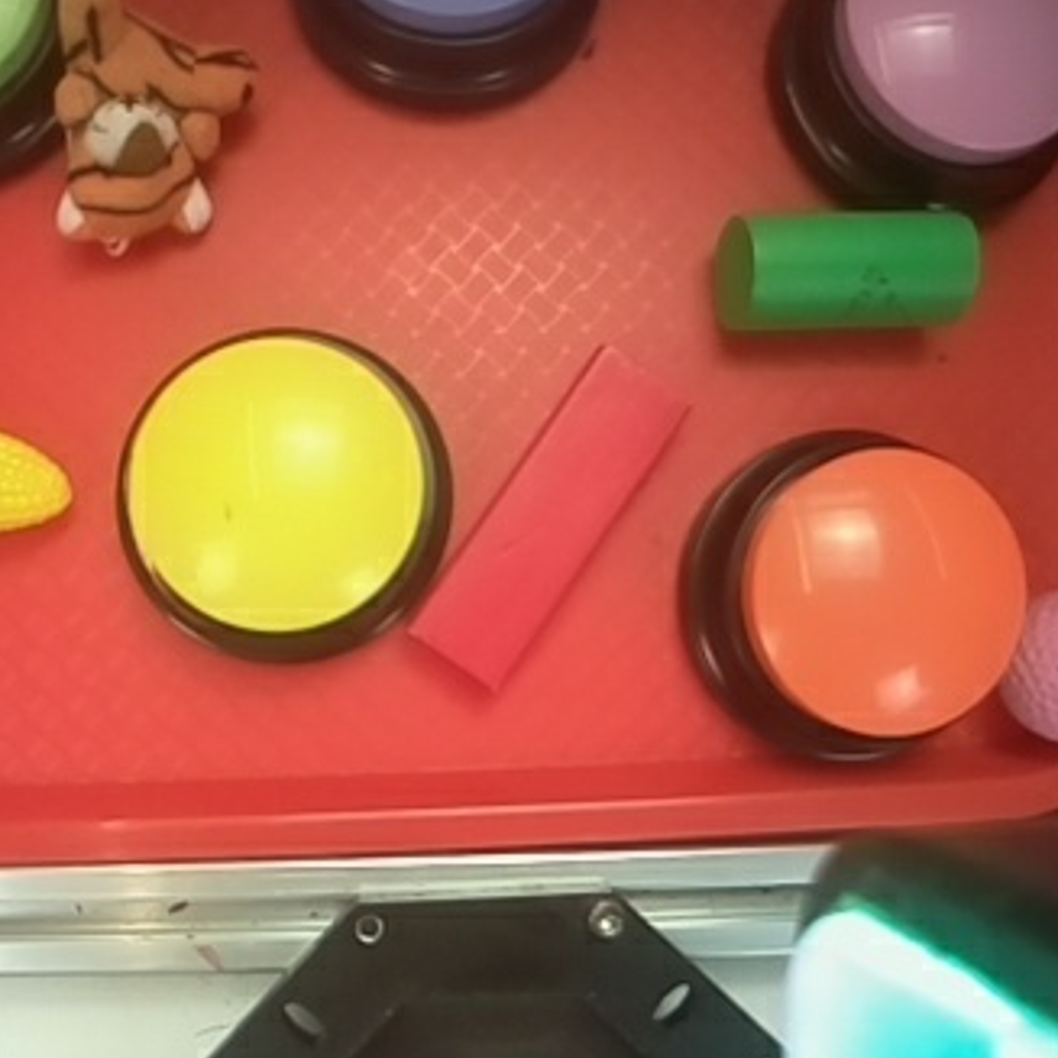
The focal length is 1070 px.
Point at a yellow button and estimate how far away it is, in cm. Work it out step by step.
Position in the image: (283, 483)
Endpoints: (283, 331), (283, 661)
Apparent span = 661 - 331 = 330 px
Real span ≈ 8.1 cm
Depth = focal length * real span / apparent span = 1070 * 8.1 / 330 = 26.3 cm
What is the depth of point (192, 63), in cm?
27.0
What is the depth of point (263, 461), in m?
0.253
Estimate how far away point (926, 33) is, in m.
0.267
